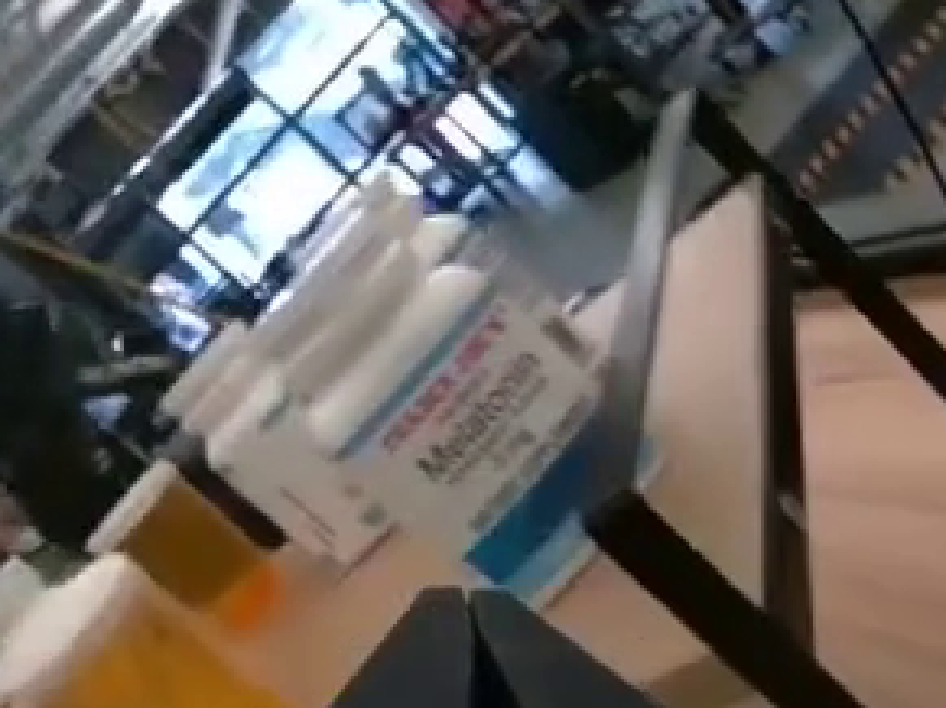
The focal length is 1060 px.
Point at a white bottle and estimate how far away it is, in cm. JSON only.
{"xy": [453, 414], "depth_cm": 21.2}
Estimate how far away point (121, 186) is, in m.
3.782
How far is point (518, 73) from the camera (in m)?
3.627
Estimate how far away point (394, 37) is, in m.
3.685
